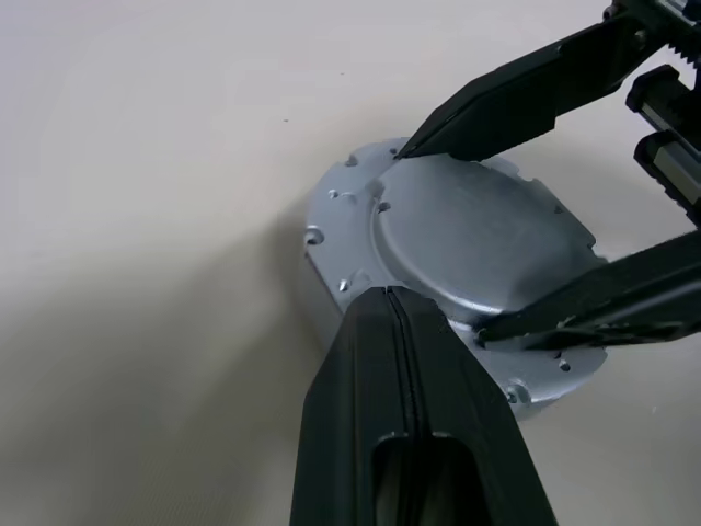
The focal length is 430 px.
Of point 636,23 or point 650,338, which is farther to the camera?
point 636,23

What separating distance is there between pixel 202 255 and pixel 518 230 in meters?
0.105

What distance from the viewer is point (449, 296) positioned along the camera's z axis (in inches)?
4.19

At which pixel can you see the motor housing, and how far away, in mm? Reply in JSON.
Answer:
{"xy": [324, 287], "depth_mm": 110}

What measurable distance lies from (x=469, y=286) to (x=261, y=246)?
0.083m

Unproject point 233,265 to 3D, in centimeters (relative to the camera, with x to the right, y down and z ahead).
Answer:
(-4.1, 0.0, 15.4)

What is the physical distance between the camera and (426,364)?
6.5cm

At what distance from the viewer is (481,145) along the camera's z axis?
139 millimetres

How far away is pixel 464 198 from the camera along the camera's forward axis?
131 mm

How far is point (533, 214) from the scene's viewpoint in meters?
0.132

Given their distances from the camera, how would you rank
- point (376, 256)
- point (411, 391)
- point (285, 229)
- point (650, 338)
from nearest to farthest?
1. point (411, 391)
2. point (650, 338)
3. point (376, 256)
4. point (285, 229)

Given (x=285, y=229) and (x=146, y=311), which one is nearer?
(x=146, y=311)

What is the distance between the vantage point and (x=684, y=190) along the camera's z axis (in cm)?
12.9

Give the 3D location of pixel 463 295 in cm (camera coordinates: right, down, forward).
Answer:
(2.8, 0.7, 10.7)

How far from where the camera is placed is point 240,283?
150mm

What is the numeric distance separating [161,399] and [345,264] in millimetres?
65

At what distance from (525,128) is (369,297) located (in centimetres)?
8.5

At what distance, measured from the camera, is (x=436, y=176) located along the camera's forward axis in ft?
0.442
